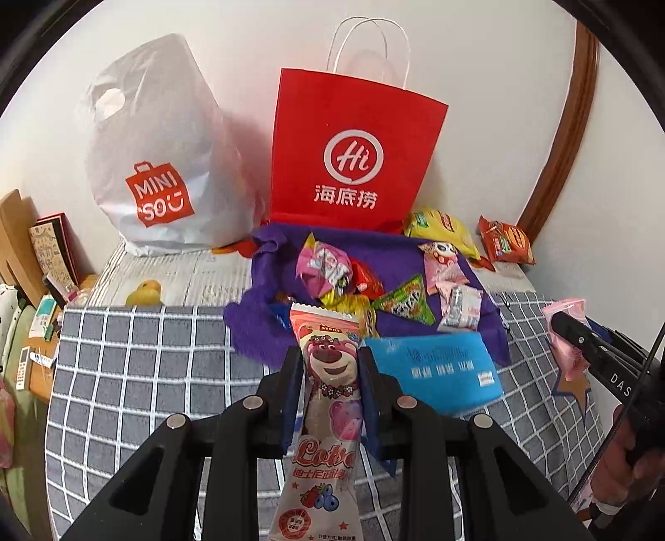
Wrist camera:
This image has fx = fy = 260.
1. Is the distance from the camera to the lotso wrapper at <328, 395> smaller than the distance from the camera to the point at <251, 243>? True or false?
true
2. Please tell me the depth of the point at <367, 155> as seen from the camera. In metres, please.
0.321 metres
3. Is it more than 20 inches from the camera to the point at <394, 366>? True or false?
false
